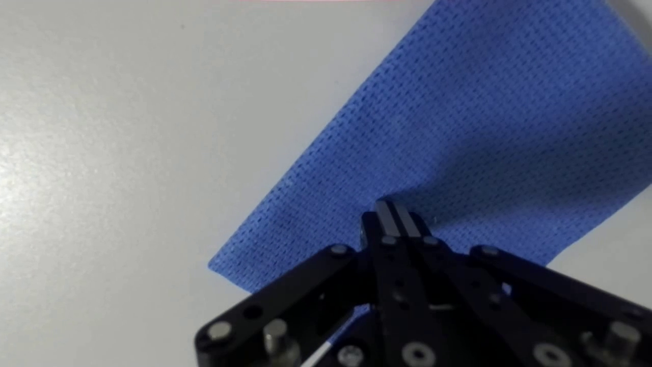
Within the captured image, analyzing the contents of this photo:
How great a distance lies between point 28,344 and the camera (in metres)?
0.20

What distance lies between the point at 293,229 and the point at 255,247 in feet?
0.07

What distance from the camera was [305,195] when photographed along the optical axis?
170mm

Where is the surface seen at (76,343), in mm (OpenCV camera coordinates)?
(-134, 84, 199)

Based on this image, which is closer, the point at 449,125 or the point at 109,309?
the point at 449,125

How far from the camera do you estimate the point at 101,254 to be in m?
0.18

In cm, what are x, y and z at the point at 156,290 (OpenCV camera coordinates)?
(-8.7, 5.4, 19.1)

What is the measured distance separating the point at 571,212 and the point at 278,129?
142mm

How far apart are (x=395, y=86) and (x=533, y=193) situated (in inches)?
3.21

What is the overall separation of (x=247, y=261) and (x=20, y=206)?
105 mm

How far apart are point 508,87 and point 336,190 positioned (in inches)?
3.31

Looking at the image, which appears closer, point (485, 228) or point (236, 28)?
point (236, 28)

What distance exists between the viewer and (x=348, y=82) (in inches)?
6.37

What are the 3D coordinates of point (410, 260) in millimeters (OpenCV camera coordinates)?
(28, 25, 125)

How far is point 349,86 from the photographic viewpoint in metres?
0.16

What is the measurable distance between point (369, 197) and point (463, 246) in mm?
54

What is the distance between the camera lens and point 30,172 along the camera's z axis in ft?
0.54

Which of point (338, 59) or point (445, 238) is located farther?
point (445, 238)

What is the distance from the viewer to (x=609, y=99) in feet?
0.51

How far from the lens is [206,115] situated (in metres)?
0.16

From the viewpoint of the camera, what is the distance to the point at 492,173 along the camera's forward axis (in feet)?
0.55
